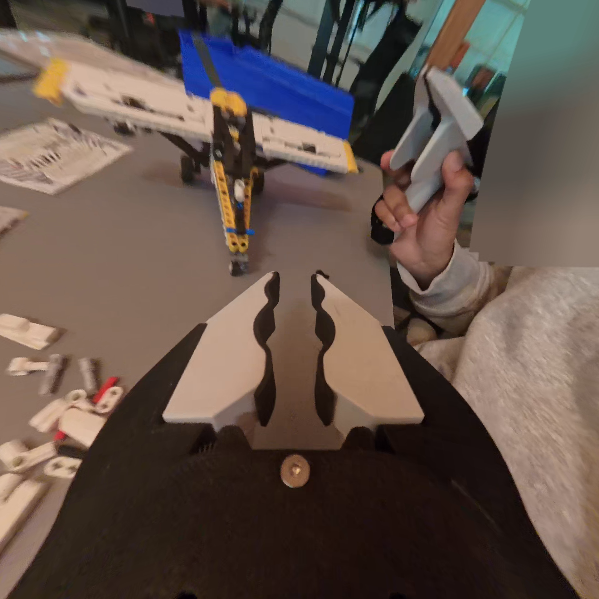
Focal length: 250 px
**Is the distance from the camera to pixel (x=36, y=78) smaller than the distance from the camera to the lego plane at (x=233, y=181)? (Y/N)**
N

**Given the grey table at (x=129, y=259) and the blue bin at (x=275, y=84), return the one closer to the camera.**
Should be the grey table.

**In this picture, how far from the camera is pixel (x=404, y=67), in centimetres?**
The camera is 371.7 centimetres from pixel (x=404, y=67).

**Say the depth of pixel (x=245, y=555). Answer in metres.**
Around 0.040 metres.

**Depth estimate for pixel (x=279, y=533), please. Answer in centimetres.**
Its depth is about 4.2 centimetres.

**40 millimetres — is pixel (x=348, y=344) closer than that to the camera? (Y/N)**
N

